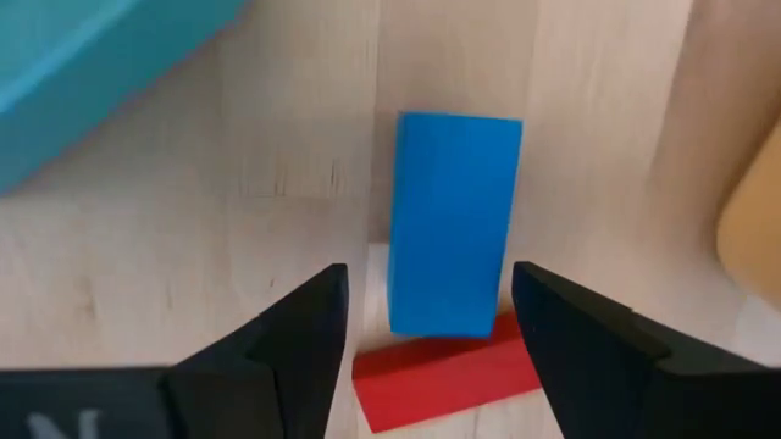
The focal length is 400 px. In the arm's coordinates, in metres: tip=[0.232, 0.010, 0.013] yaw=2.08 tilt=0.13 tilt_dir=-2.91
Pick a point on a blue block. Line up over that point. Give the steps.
Blue block: at (454, 226)
Where the gripper would land: (426, 285)
Gap right in the picture: about 0.007 m
Gap up in the picture: about 0.018 m
Picture right, in the arm's axes = (cos(yaw), sin(yaw)) = (cos(2.08), sin(2.08)) = (-0.487, 0.873)
Picture up, in the arm's axes = (-sin(yaw), cos(yaw)) = (-0.873, -0.487)
Move = gap right * picture right + gap up * picture up = 0.007 * (-0.487, 0.873) + 0.018 * (-0.873, -0.487) = (-0.019, -0.003) m
Target = tip + move = (0.232, 0.010) + (-0.019, -0.003) = (0.213, 0.007) m
Distance to move = sqrt((-0.019)^2 + (-0.003)^2) = 0.019 m
Lined up before the move (within 0.02 m)? 0.019 < 0.02, so yes
